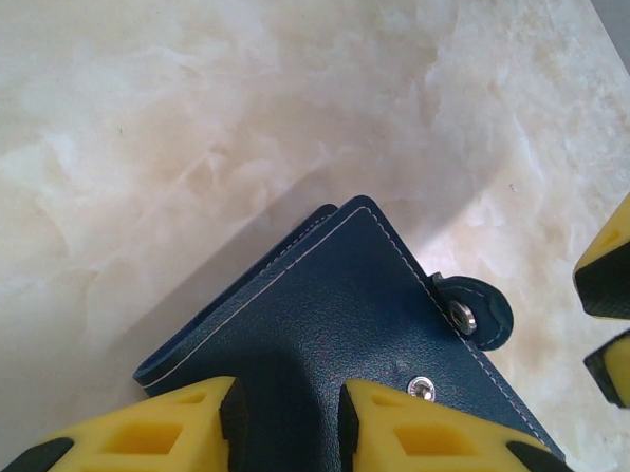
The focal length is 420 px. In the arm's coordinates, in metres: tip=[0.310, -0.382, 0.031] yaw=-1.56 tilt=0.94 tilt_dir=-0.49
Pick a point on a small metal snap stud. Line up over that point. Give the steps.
Small metal snap stud: at (422, 388)
Where the gripper would land: (277, 397)
Gap right in the picture ≈ 0.041 m
Gap up in the picture ≈ 0.002 m
Picture right, in the arm's axes = (cos(yaw), sin(yaw)) = (cos(-1.56), sin(-1.56)) = (0.011, -1.000)
Picture up, in the arm's axes = (-sin(yaw), cos(yaw)) = (1.000, 0.011)
Move = gap right · picture right + gap up · picture up = 0.041 · (0.011, -1.000) + 0.002 · (1.000, 0.011) = (0.002, -0.041) m
Target = tip + move = (0.310, -0.382) + (0.002, -0.041) = (0.312, -0.423) m
Distance to move = √(0.002² + (-0.041)²) = 0.041 m
Lined up before moving (within 0.02 m)? 0.041 ≥ 0.02, so no
